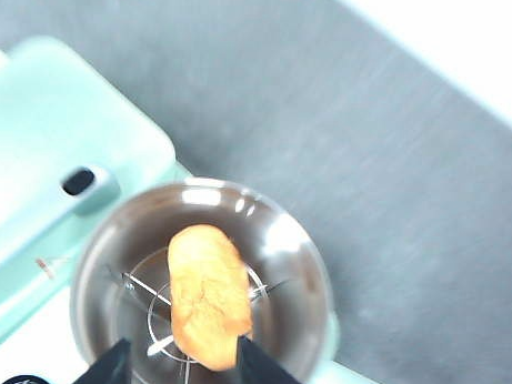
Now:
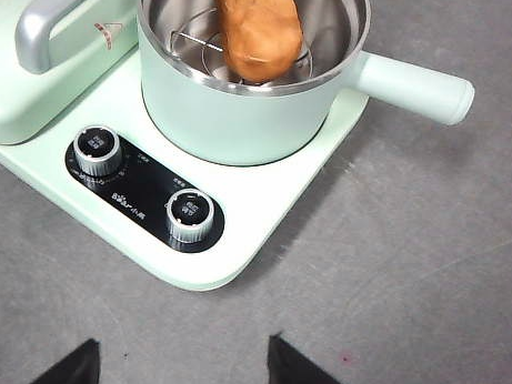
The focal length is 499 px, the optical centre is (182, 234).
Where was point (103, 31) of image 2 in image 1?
[45, 268]
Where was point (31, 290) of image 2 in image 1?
out of view
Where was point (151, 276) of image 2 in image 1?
out of view
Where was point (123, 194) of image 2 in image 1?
out of view
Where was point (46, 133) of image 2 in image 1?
out of view
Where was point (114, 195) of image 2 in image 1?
out of view
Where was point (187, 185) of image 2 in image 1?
out of view
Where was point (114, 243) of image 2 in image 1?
out of view
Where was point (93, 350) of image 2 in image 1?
on the gripper
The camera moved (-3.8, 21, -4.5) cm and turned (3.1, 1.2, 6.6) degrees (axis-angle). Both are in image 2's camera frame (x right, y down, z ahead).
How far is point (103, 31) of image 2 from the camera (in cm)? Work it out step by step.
Same point in image 1: (45, 268)
Lens distortion: small
With the camera's turn undone = (45, 268) rotated by (-3.1, -1.2, -6.6) degrees = (39, 312)
Disparity in y = 312 - 31 = 281 px
Pixels from centre = 312 - 234 = 78 px
Depth = (focal length · move down - pixels from centre · move ahead) / disparity = (499 · 21 - 78 · (-4.5)) / 281 = (10479 - (-351)) / 281 = 10830 / 281 = 38.5 cm
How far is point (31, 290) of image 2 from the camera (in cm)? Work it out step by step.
Same point in image 1: out of view, so can't triangulate
Depth by eye ≈ 39.1 cm
